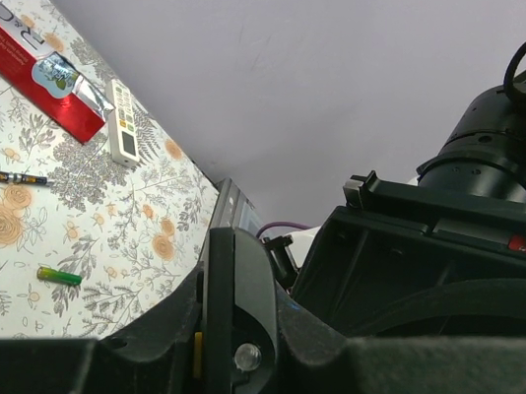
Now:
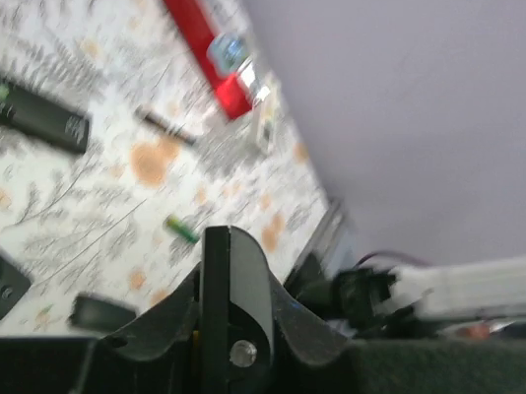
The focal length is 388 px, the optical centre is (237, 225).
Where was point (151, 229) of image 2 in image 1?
[22, 290]
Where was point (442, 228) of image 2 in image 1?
[327, 178]
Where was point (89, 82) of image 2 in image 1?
out of view
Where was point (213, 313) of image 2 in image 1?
on the gripper
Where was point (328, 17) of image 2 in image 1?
[155, 8]
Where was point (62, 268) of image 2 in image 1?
out of view
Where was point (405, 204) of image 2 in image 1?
[288, 167]
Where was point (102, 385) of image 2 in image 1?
on the gripper
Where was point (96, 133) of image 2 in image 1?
out of view
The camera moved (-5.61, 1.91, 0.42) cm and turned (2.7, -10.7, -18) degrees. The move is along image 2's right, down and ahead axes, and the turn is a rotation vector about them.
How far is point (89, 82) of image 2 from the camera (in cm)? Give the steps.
In image 1: out of view, so can't triangulate
Depth ≈ 34.8 cm
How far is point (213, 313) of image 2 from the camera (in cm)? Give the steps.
In image 1: it moves with the camera, so can't triangulate
Depth ≈ 8.1 cm
